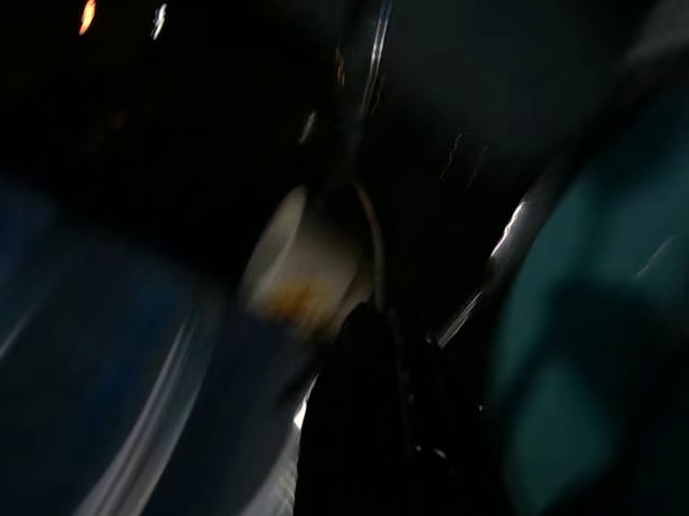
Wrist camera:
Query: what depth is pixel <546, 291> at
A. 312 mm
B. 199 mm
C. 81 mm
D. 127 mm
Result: D
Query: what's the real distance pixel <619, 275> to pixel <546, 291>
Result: 20 mm
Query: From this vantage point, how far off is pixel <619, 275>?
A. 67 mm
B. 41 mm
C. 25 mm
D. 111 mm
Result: D
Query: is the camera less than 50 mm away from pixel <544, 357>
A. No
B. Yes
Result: A
